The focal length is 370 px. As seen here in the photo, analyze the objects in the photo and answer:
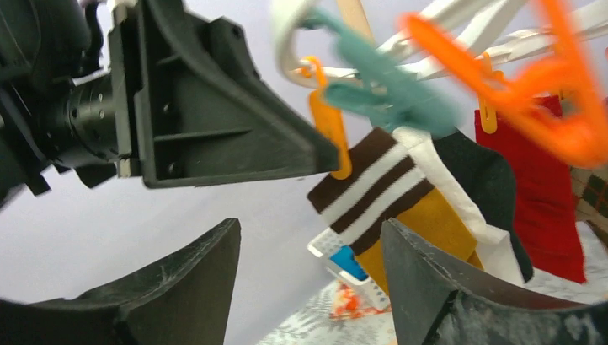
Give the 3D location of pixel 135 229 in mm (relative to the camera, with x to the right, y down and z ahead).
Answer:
(-292, 98, 631)

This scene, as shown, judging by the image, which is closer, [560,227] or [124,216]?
[560,227]

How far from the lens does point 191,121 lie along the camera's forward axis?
0.18 meters

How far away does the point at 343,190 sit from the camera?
0.19m

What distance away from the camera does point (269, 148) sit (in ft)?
0.54

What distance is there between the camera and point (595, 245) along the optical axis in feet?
1.88

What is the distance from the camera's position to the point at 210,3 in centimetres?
65.3

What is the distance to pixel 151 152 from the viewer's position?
0.584 feet

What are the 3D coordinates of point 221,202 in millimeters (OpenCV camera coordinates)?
(-157, 57, 700)

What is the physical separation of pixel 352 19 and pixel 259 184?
0.40m

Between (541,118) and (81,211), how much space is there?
0.66 m

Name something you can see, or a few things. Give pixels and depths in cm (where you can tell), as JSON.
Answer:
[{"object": "red sock", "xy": [541, 195], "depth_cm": 29.7}, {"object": "mustard sock", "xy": [390, 204], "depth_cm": 18.9}, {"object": "teal clip", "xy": [381, 94]}, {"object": "orange clip", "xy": [329, 128]}]

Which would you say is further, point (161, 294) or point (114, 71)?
point (114, 71)

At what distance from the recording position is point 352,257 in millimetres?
724

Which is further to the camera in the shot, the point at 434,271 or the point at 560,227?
the point at 560,227

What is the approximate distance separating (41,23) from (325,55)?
606 millimetres

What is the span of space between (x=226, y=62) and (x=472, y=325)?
194 mm

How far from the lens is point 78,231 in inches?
23.26
